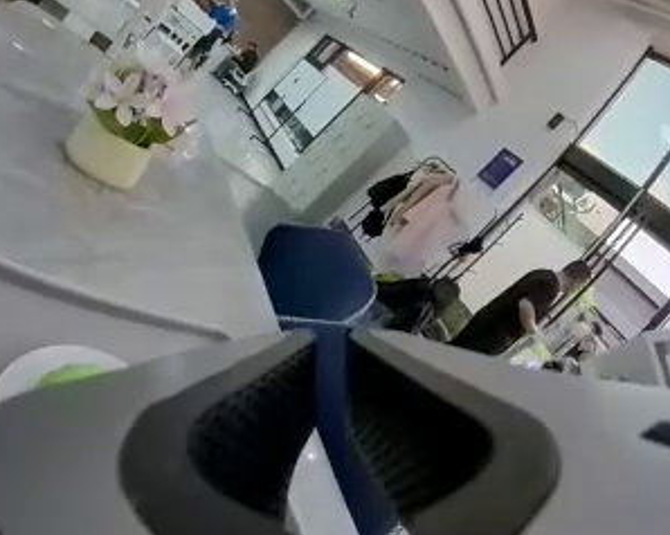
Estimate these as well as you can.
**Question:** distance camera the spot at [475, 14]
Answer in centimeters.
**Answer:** 254.9 centimeters

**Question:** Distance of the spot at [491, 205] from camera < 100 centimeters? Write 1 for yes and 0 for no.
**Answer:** 0

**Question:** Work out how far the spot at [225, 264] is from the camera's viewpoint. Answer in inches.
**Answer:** 22.7 inches

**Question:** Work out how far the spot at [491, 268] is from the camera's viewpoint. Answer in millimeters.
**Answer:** 3109 millimeters

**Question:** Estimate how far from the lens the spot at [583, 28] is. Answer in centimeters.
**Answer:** 292.7 centimeters

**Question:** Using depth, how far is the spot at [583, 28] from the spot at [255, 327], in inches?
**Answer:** 194.8 inches

